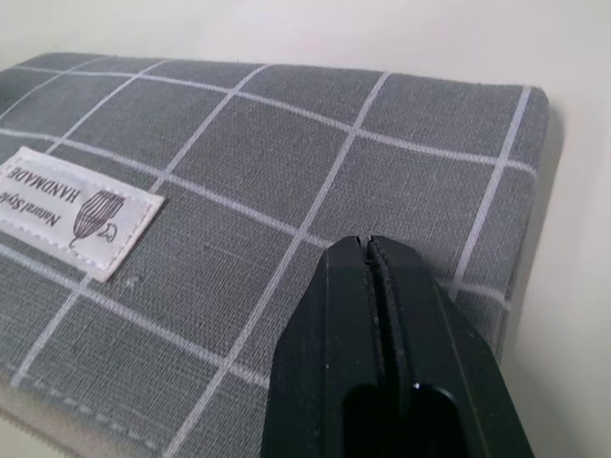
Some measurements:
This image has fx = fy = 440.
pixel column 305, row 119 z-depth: 13 cm
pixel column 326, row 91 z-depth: 13 cm
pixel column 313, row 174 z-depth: 12 cm
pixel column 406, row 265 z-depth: 8 cm
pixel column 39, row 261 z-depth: 11 cm
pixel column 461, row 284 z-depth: 9 cm
